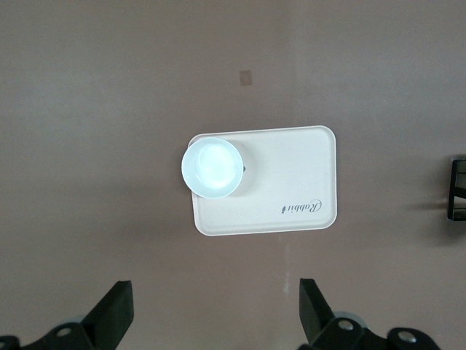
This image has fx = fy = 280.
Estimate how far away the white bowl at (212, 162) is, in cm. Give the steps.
True span: about 11.9 cm
Edges: (181, 167), (242, 167)
Apparent span = 242 - 181 = 61 px
Depth = focal length * true span / apparent span = 280 * 11.9 / 61 = 54.6 cm
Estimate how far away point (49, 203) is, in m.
0.614
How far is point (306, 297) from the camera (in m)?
0.132
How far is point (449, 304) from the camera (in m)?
0.635
